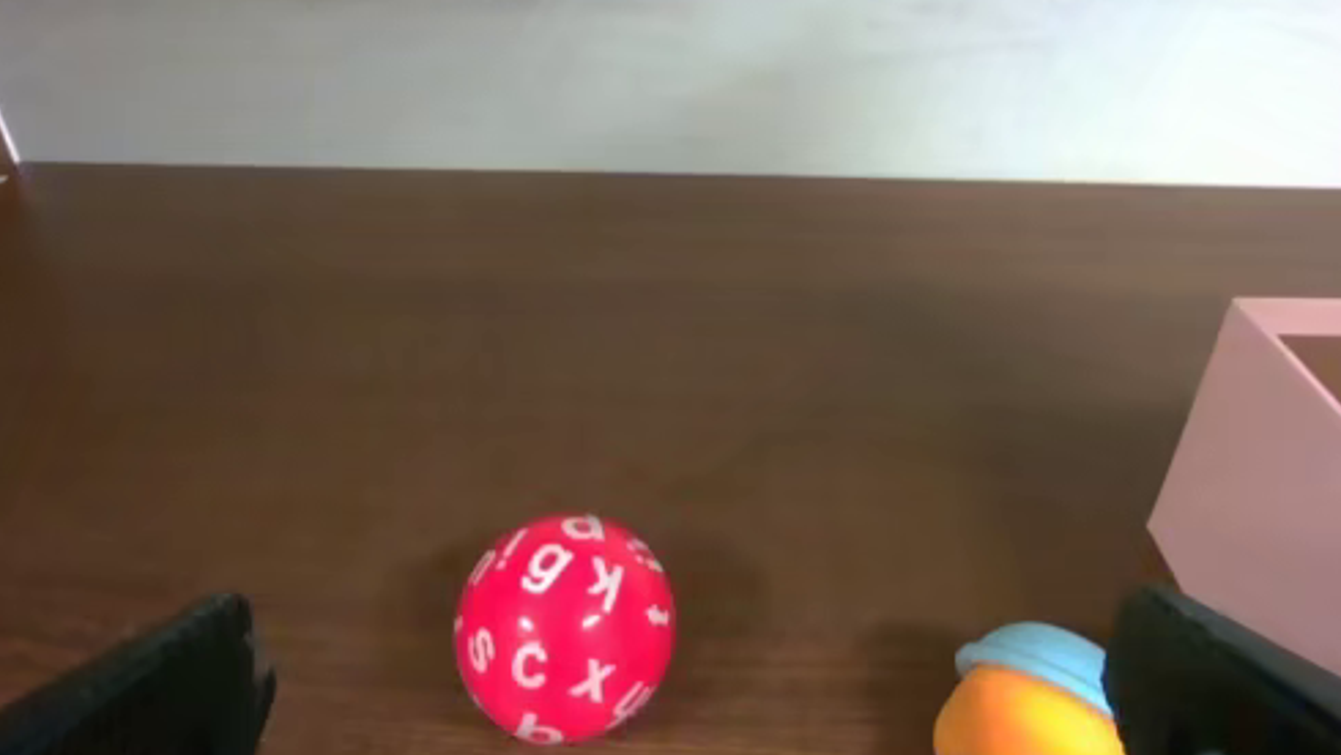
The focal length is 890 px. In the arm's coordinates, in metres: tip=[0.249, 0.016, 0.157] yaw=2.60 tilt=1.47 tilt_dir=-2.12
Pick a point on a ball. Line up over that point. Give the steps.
Ball: pixel (567, 603)
Spot straight below the gripper: below the image
Offset right in the image: about -0.032 m
Offset up in the image: about 0.094 m
Image right, in the arm's axes = (cos(yaw), sin(yaw)) = (cos(2.60), sin(2.60)) = (-0.857, 0.516)
Image up, in the arm's axes = (-sin(yaw), cos(yaw)) = (-0.516, -0.857)
Move = offset right * image right + offset up * image up = -0.032 * (-0.857, 0.516) + 0.094 * (-0.516, -0.857) = (-0.021, -0.097) m
New position = tip + move = (0.249, 0.016) + (-0.021, -0.097) = (0.228, -0.081) m
Length of the move = sqrt((-0.021)^2 + (-0.097)^2) = 0.099 m
Lined up before the move (within 0.02 m)? 0.099 >= 0.02, so no
